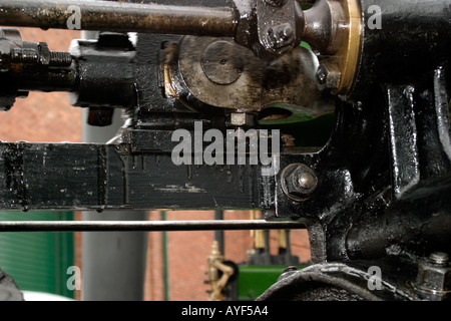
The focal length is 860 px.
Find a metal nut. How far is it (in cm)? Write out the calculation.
Location: (299, 182)
Endpoints: (290, 165), (307, 198)
Span in pixels = √((307 − 290)² + (198 − 165)²) = 37 px
Real span ≈ 5.0 cm
Depth = focal length × real span ÷ span in pixels = 860 × 5.0 ÷ 37 = 116.2 cm
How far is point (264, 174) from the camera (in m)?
1.169
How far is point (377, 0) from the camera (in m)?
1.092
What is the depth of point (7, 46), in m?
1.087
